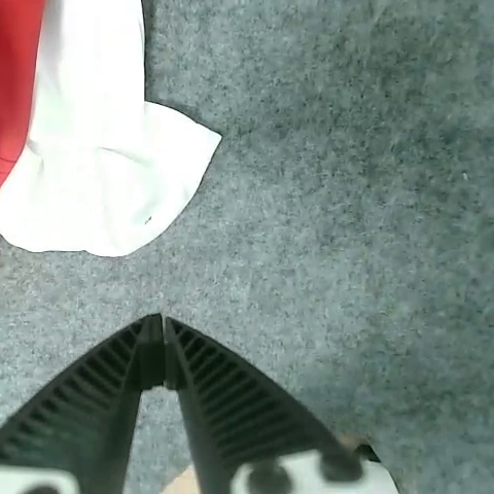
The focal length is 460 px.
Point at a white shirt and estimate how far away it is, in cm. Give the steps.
Pixel: (111, 154)
Edges: (70, 250), (143, 42)
Apparent span = √((143 − 70)² + (250 − 42)²) = 220 px
Actual span ≈ 9.5 cm
Depth = focal length × actual span / apparent span = 460 × 9.5 / 220 = 19.9 cm
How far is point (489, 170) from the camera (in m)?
0.211
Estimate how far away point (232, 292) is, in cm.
23.0
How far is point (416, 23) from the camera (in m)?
0.199
